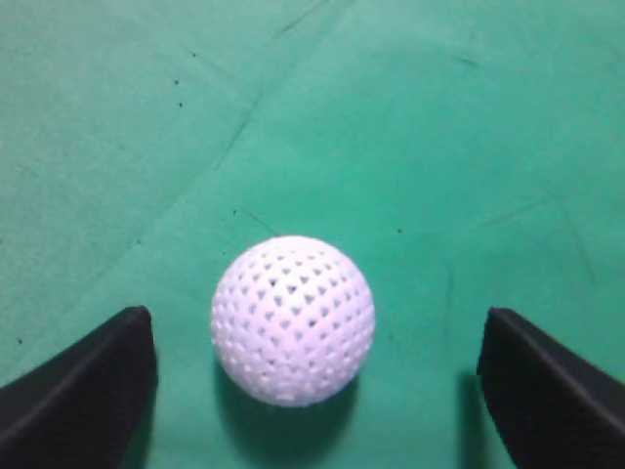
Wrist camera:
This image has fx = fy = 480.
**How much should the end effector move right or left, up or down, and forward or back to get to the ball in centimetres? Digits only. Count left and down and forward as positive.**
[0.6, -1.7, -1.5]

